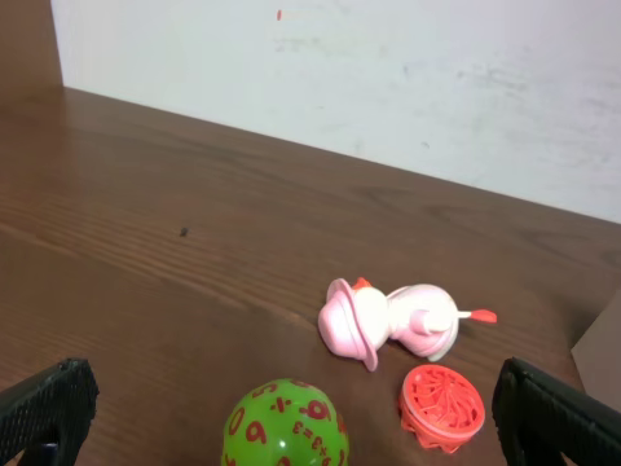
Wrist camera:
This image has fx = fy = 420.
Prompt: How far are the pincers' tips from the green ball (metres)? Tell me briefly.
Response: Close to 0.113 m.

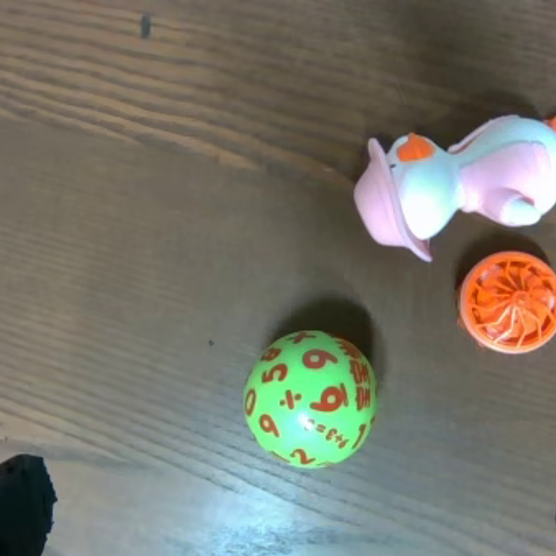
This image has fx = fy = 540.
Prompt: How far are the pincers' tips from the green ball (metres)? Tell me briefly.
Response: Close to 0.140 m.

